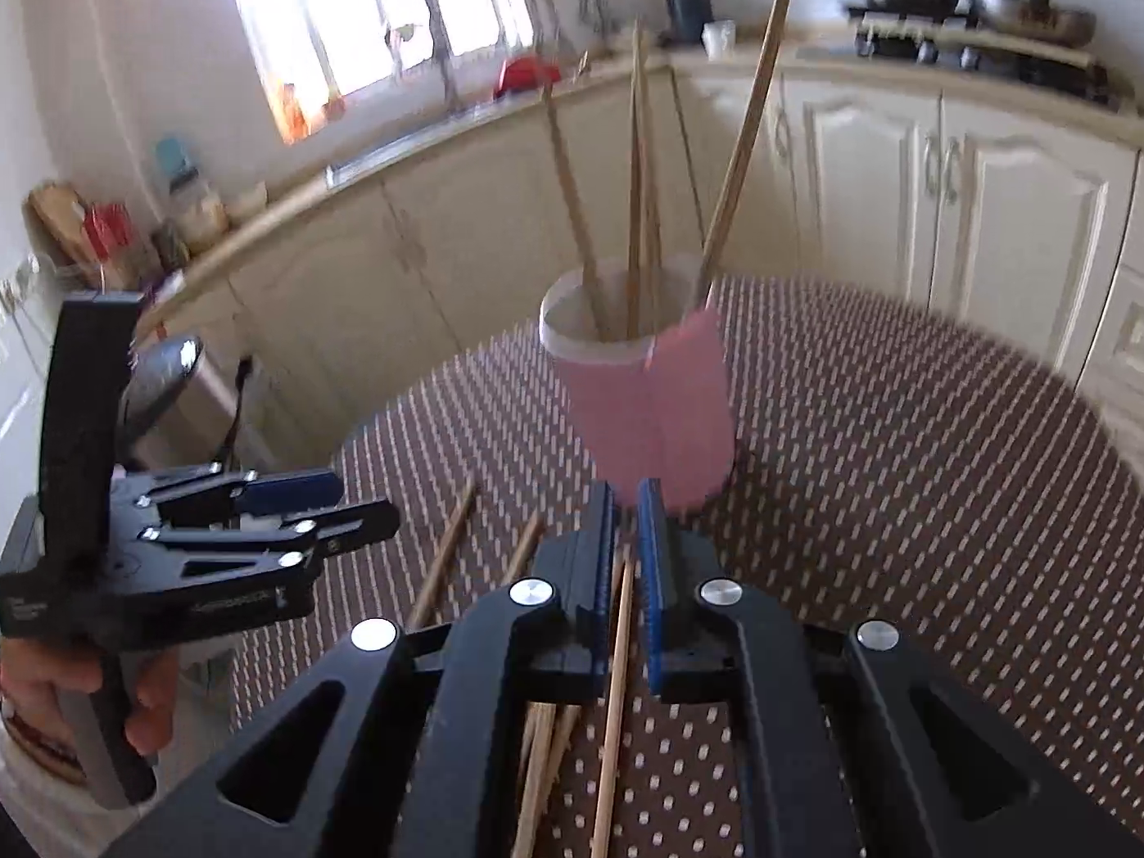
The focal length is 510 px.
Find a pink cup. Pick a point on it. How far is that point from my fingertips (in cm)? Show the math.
Where the fingertips would meet: pixel (628, 506), depth ≈ 12.9 cm
Pink cup: pixel (646, 404), depth ≈ 20.7 cm
Forward = object depth - fingertip depth = 20.7 - 12.9 = 7.8 cm
Right of the fingertips ≈ 0.8 cm
Down from the fingertips ≈ -2.1 cm
Straight-line distance = √(forward² + right² + down²) = √(7.8² + 0.8² + (-2.1)²) = 8.1 cm
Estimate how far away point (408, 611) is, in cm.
24.2
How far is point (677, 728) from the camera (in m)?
0.17
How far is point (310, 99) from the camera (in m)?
1.26
